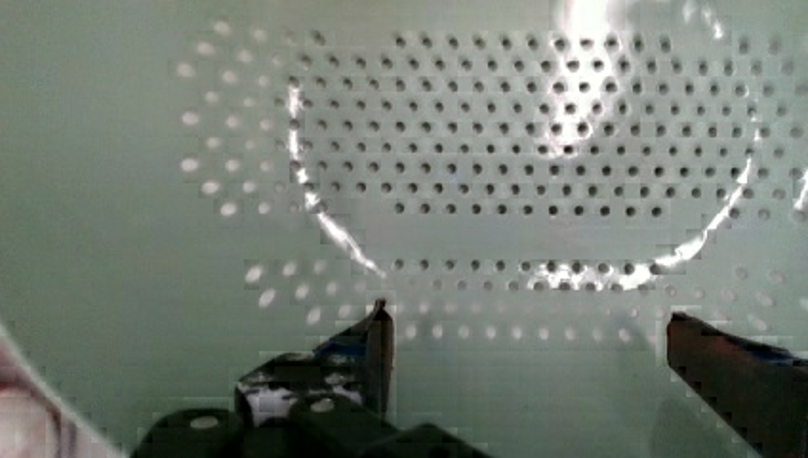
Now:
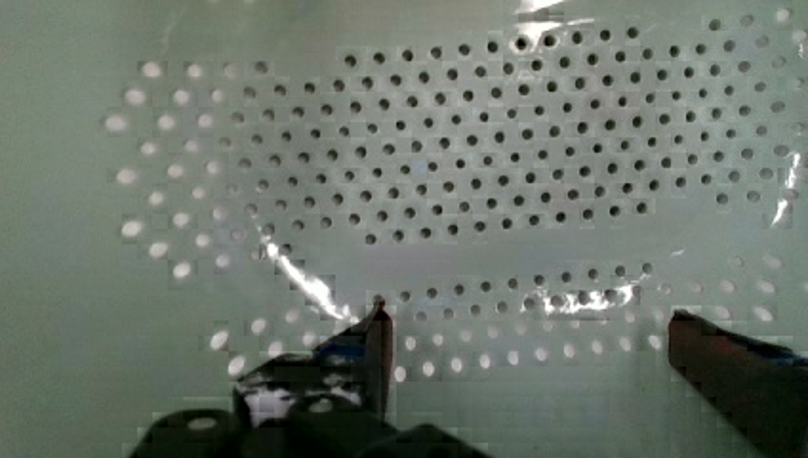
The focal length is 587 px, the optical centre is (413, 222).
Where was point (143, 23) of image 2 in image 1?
out of view
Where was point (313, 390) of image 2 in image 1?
on the gripper
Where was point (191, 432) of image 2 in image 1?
on the gripper
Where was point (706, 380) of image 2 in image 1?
on the gripper
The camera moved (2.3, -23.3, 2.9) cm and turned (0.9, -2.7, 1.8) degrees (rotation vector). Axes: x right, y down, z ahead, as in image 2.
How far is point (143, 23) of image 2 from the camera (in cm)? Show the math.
Same point in image 1: out of view, so can't triangulate
Estimated depth ≈ 18.1 cm
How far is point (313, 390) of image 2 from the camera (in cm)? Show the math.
Same point in image 1: it moves with the camera, so can't triangulate
Estimated depth ≈ 10.8 cm
